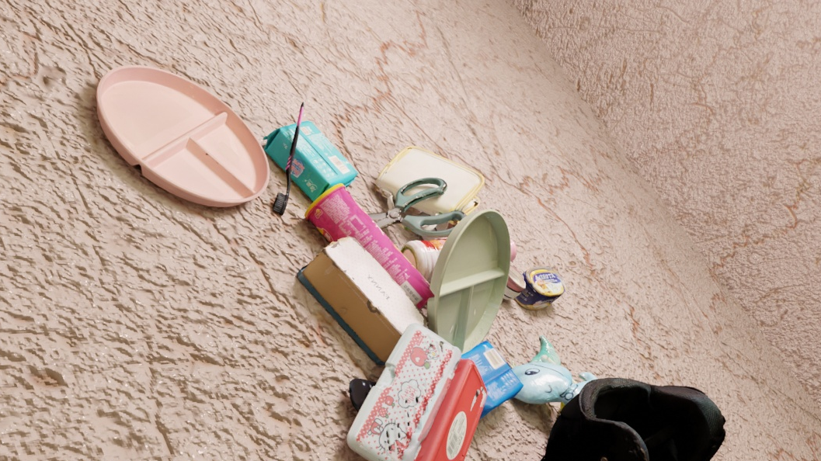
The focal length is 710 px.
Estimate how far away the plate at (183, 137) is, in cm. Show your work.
Opposite edges: (99, 80), (260, 193)
Physical size: about 25.2 cm
Size in the image = sqrt((260 - 99)^2 + (193 - 80)^2) = 197 px
Depth = focal length * physical size / size in the image = 710 * 25.2 / 197 = 90.8 cm
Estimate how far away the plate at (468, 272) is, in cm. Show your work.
Opposite edges: (493, 210), (449, 342)
Physical size: about 20.7 cm
Size in the image = sqrt((493 - 449)^2 + (342 - 210)^2) = 139 px
Depth = focal length * physical size / size in the image = 710 * 20.7 / 139 = 105.7 cm
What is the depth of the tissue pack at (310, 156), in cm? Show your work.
Opposite edges: (289, 125), (347, 186)
Physical size: about 12.8 cm
Size in the image = sqrt((347 - 289)^2 + (186 - 125)^2) = 84 px
Depth = focal length * physical size / size in the image = 710 * 12.8 / 84 = 108.2 cm
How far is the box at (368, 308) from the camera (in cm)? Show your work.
Opposite edges: (318, 253), (398, 340)
Physical size: about 15.7 cm
Size in the image = sqrt((398 - 318)^2 + (340 - 253)^2) = 118 px
Depth = focal length * physical size / size in the image = 710 * 15.7 / 118 = 94.5 cm
